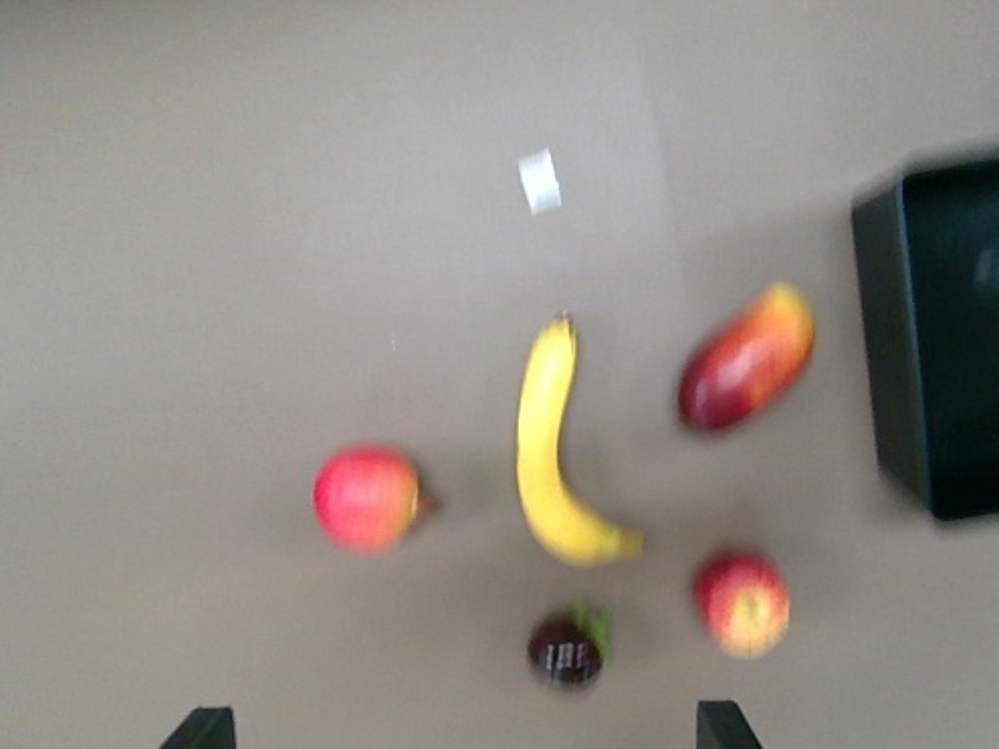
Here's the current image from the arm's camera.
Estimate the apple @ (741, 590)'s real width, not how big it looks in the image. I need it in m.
0.064 meters.

